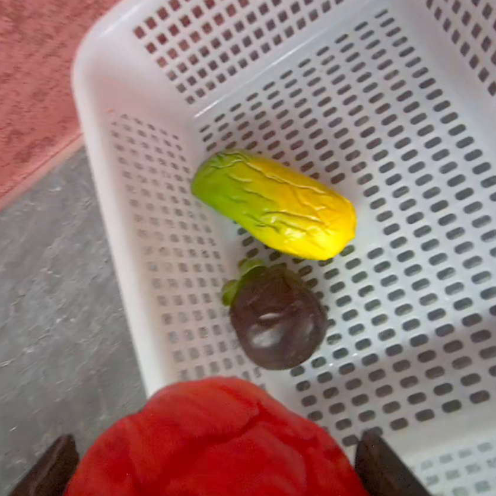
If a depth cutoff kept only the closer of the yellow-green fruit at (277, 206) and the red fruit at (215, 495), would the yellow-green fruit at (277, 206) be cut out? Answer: Yes
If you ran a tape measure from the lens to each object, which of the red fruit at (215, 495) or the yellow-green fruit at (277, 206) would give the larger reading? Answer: The yellow-green fruit
